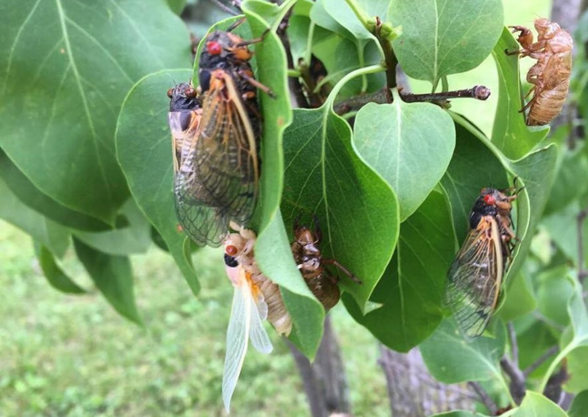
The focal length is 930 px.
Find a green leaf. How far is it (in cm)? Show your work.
Location: (153, 161)
Edge pixels: (141, 80), (194, 291)
Size in pixels = √((194 − 141)² + (291 − 80)²) = 218 px
True size ≈ 4.5 cm
Depth = focal length × true size / size in pixels = 930 × 4.5 / 218 = 19.2 cm
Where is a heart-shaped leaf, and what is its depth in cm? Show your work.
Location: (413, 279)
Edge pixels: (388, 345), (443, 196)
Size in pixels = √((443 − 388)² + (345 − 196)²) = 159 px
True size ≈ 3.4 cm
Depth = focal length × true size / size in pixels = 930 × 3.4 / 159 = 19.9 cm
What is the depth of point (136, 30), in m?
0.212
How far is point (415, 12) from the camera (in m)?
0.174
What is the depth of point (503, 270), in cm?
19.4
